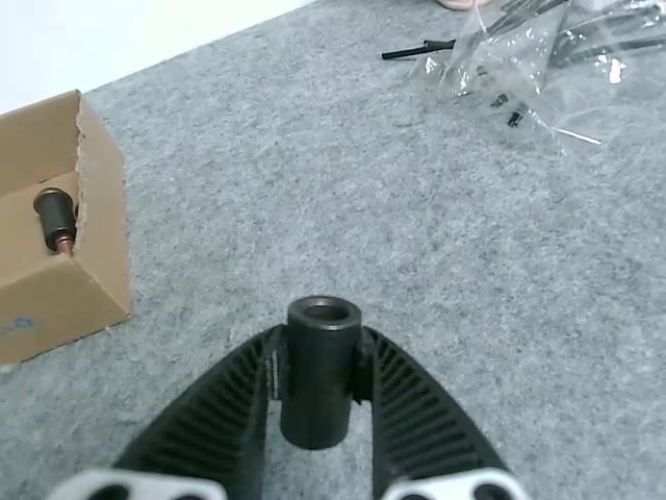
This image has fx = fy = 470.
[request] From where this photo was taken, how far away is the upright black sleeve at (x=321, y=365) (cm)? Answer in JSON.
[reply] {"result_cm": 12.3}
